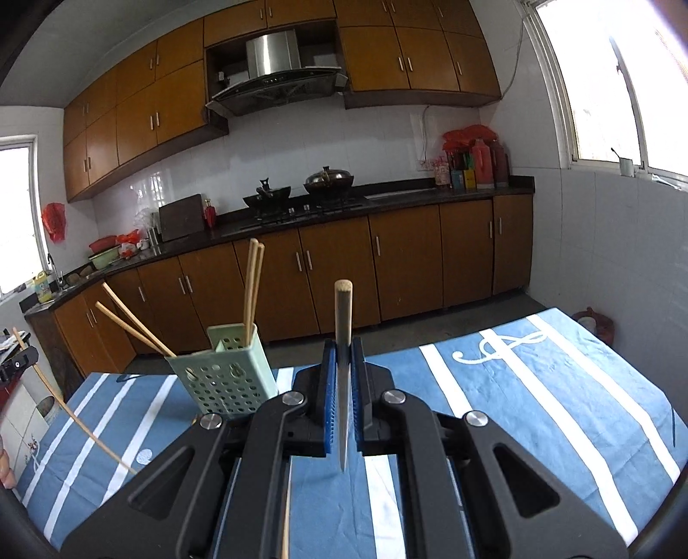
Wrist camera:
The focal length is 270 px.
Question: Which object has the greater depth, the spot at pixel (347, 243) or the spot at pixel (134, 254)?
A) the spot at pixel (134, 254)
B) the spot at pixel (347, 243)
Answer: A

Question: Depth to the spot at pixel (367, 221), please.
A) 2.11 meters
B) 3.15 meters
C) 1.42 meters
Answer: C

Question: Let me know the depth of the spot at pixel (507, 239).
A) 2.64 meters
B) 1.51 meters
Answer: B

Question: What's the depth of the spot at pixel (391, 342) in this frame?
A) 1.53 meters
B) 1.02 meters
Answer: A

